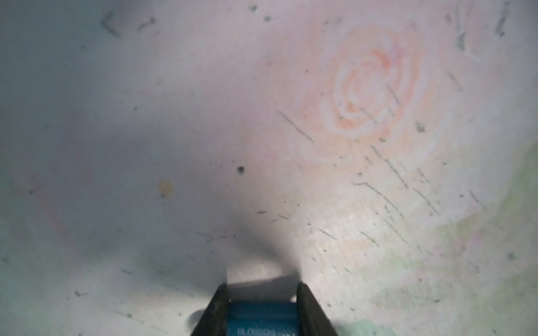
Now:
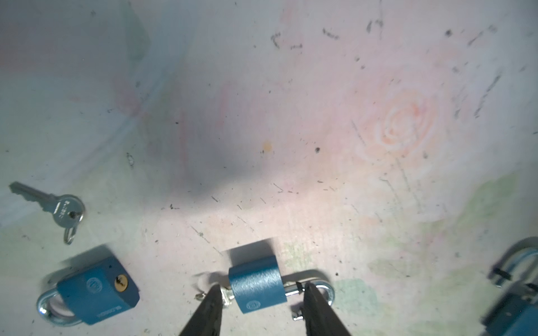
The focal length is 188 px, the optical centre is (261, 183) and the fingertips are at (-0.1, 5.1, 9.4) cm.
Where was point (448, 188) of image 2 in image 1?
[473, 167]
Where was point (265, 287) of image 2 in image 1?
out of view
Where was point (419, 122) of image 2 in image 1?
[396, 77]
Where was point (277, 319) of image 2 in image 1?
out of view
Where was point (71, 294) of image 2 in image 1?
out of view
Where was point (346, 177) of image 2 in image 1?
[299, 195]
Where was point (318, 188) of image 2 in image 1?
[263, 222]
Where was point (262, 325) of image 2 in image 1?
out of view
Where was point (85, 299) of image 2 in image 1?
out of view
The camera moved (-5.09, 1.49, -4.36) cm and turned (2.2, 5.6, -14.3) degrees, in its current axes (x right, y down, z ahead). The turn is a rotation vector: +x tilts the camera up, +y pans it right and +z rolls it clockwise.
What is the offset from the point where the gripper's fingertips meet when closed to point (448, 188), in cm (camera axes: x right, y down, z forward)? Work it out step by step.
Match in image 1: (473, 167)
Lens distortion: small
Without the rotation = (473, 167) rotated by (-2.2, -5.6, 14.3) degrees = (433, 221)
Disparity in y = 221 - 188 = 33 px
Pixels from centre = 221 - 183 = 38 px
Depth = (focal length * move down - pixels from centre * move ahead) / disparity = (188 * 1.49 - 38 * (-4.36)) / 33 = (280.12 - (-165.68)) / 33 = 445.8 / 33 = 13.5 cm
Right of the camera = (x - centre x) * depth / focal length = (448 - 261) * 13.5 / 188 = 13.4 cm
Down from the camera = (y - centre y) * depth / focal length = (188 - 183) * 13.5 / 188 = 0.4 cm
Offset = (right, down, depth) - fingertips = (13.4, 0.4, 13.5) - (-0.1, 5.1, 9.4) = (13.5, -4.7, 4.1) cm
Would closing now pinch that exact spot? no
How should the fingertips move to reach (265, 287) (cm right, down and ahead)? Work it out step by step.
Match in image 1: out of view, so can't triangulate
Depth by eye: about 12.8 cm
Right of the camera: about 0.3 cm
Down from the camera: about 6.6 cm
Offset = (right, down, depth) - fingertips = (0.3, 6.6, 12.8) - (-0.1, 5.1, 9.4) = (0.4, 1.5, 3.4) cm
Would closing now pinch that exact spot? no
